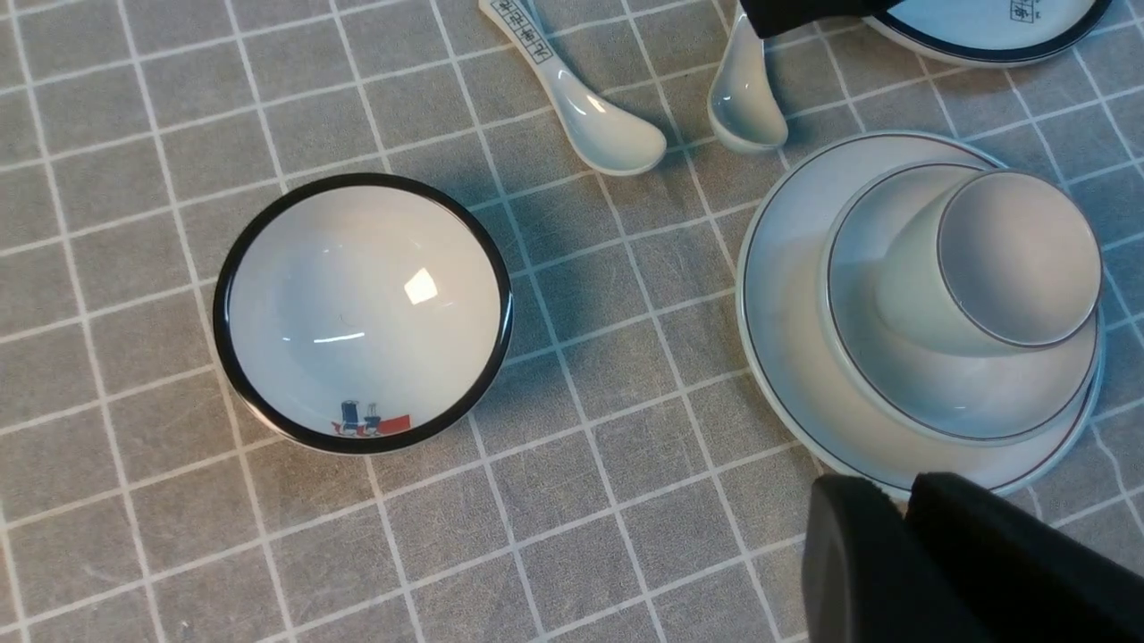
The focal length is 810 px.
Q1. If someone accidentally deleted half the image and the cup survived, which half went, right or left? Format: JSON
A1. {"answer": "left"}

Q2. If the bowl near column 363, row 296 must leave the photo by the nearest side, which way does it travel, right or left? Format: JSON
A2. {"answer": "left"}

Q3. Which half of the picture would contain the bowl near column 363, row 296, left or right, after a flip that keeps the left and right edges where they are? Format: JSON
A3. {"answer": "left"}

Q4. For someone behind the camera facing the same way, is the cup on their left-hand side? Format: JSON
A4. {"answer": "no"}

